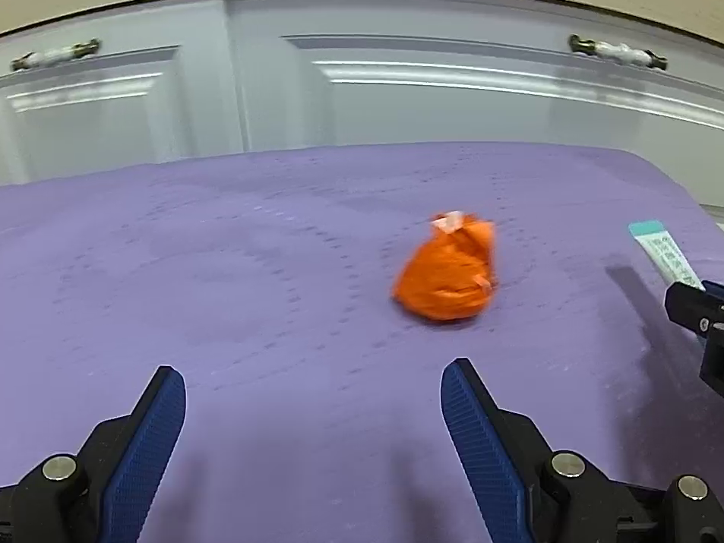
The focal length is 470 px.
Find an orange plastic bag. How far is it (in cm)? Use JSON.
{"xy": [447, 282], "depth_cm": 19.2}
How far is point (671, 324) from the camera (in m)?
0.19
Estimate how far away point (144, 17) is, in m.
0.40
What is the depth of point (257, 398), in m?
0.18
